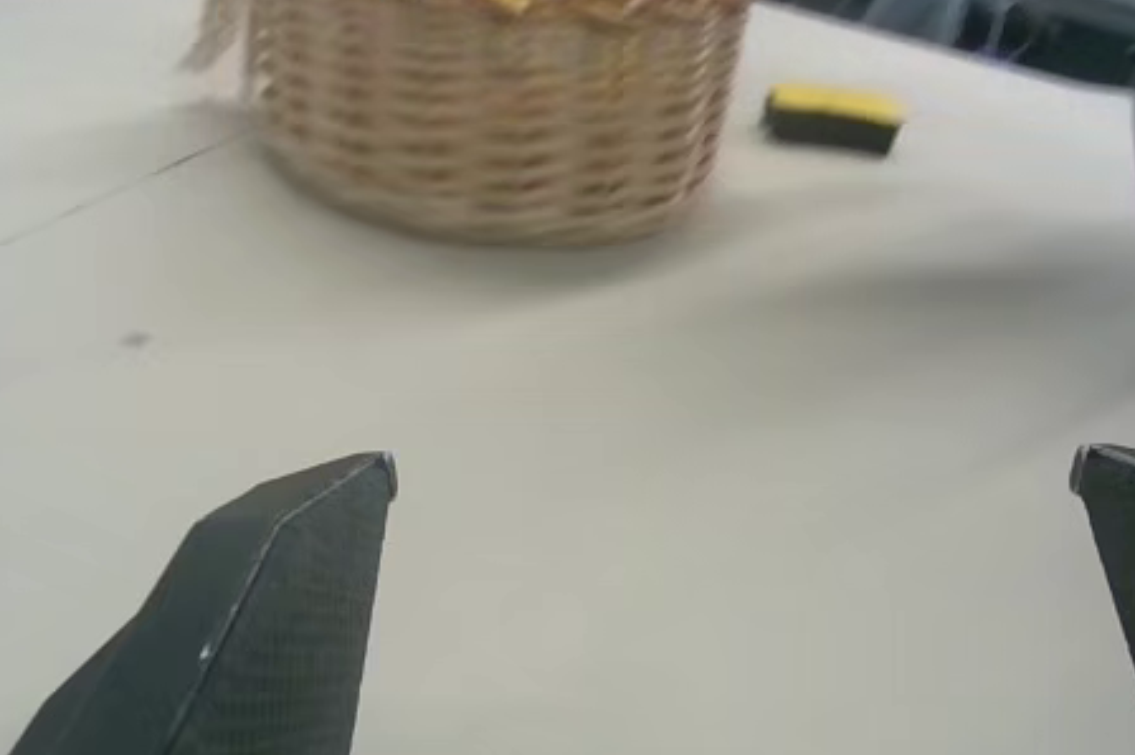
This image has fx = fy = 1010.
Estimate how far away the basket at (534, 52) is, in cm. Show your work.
Actual size ~ 16.5 cm
Edges: (250, 4), (727, 85)
Size in the image = sqrt((727 - 250)**2 + (85 - 4)**2) = 484 px
Depth = focal length * actual size / size in the image = 1010 * 16.5 / 484 = 34.4 cm
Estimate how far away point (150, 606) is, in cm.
6.7
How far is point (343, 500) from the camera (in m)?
0.09
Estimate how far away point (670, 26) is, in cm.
31.7
